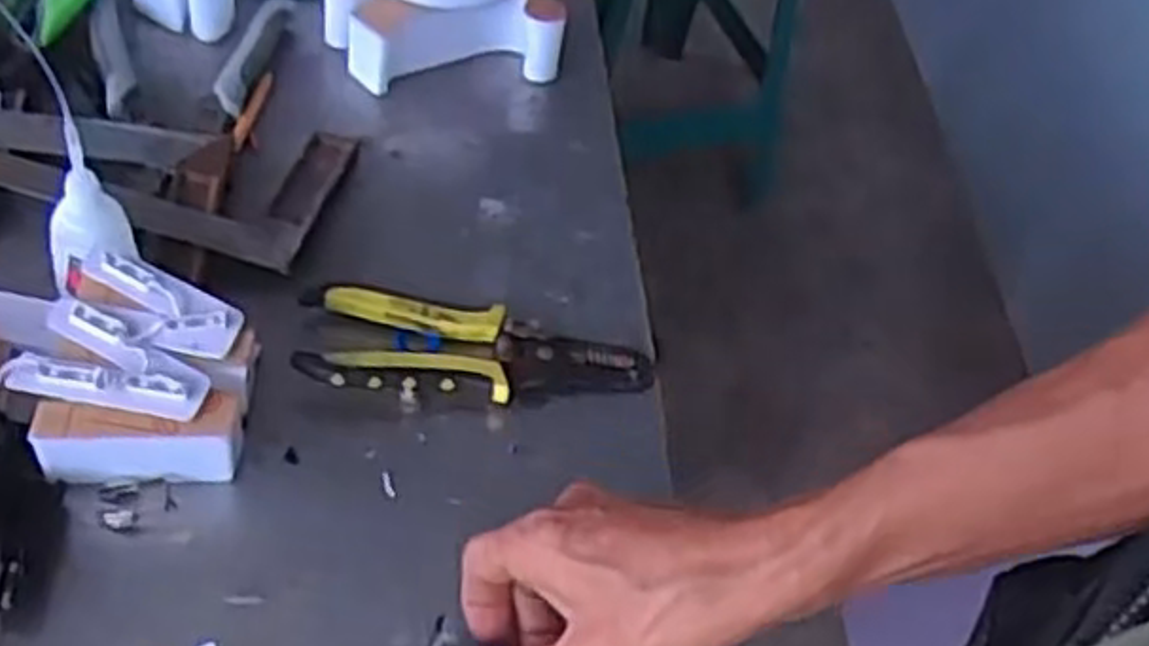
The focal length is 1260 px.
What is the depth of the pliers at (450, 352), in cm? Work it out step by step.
Opposite edges: (305, 307), (653, 359)
Physical span across the view ≈ 17.3 cm
Span in pixels = √((653 − 305)² + (359 − 307)²) = 352 px
Distance = focal length × physical span / span in pixels = 1260 × 17.3 / 352 = 61.9 cm
